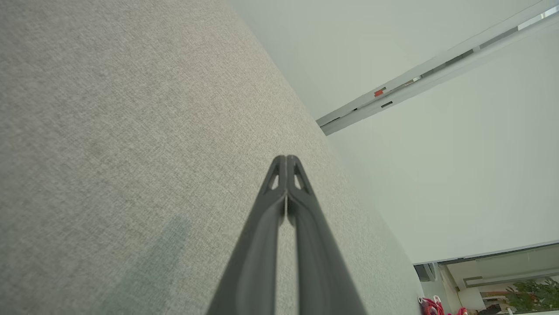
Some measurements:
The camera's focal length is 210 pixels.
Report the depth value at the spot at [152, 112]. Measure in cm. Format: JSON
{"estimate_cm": 15.8}
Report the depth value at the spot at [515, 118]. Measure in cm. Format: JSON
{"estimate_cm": 61.7}
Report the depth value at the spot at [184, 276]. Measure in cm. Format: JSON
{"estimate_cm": 13.4}
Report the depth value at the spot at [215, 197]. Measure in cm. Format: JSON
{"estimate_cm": 17.2}
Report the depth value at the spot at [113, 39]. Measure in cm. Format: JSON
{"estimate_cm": 15.7}
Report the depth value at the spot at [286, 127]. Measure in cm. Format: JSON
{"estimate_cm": 30.9}
